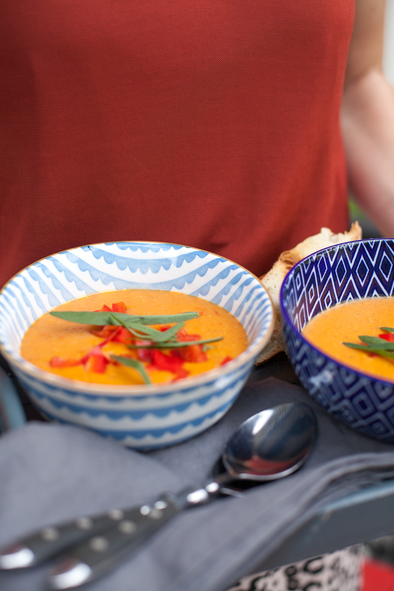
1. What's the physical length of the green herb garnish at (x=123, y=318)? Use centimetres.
around 7.4 cm
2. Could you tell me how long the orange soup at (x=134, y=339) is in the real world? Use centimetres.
around 11.2 cm
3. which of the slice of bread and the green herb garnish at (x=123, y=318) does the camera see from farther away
the slice of bread
